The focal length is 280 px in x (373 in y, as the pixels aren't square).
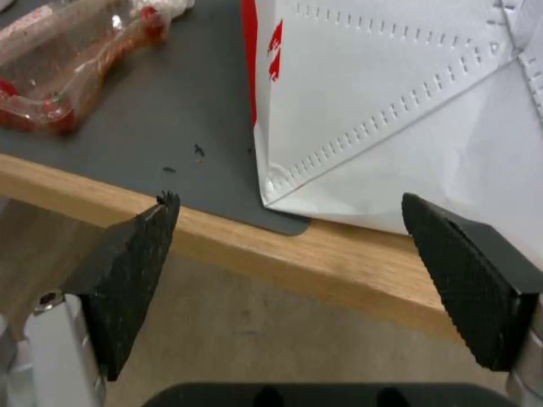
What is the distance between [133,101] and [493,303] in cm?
28.8

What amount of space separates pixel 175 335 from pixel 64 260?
1.666ft

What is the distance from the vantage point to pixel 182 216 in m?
0.19

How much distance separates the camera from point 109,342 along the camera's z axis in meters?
0.08

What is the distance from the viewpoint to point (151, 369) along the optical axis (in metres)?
0.85

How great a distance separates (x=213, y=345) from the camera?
900mm

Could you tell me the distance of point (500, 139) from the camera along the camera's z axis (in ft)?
0.42

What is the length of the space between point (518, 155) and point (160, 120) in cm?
25.2

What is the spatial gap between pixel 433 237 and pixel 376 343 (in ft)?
3.12

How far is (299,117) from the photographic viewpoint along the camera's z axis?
156 mm

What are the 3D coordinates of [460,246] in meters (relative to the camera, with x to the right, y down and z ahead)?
(0.062, 0.011, 0.090)

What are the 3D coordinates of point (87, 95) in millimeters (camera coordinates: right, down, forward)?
(-161, -72, 240)

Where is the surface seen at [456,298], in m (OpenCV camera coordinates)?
(0.062, 0.024, 0.092)

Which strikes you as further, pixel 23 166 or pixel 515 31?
pixel 23 166

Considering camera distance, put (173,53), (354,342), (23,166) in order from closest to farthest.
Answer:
1. (23,166)
2. (173,53)
3. (354,342)

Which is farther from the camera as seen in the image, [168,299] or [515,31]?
[168,299]

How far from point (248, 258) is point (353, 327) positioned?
89.2cm

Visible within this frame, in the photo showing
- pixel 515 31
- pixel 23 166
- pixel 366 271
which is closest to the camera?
pixel 515 31

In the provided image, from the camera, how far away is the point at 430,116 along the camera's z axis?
0.431ft

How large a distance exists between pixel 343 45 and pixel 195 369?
35.22 inches

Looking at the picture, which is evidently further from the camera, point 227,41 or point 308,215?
point 227,41

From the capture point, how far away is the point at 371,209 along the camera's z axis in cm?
16.2

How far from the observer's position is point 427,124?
0.438 feet
